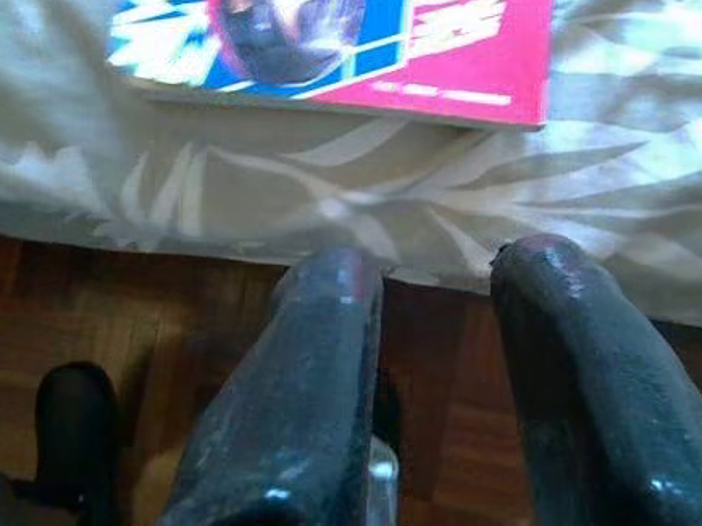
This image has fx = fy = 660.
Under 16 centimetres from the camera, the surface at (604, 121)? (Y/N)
N

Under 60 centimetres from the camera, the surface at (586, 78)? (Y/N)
Y

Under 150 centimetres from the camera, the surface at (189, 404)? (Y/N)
Y

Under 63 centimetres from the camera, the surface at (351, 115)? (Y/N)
Y

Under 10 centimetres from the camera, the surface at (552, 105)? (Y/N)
N

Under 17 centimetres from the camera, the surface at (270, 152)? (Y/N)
N

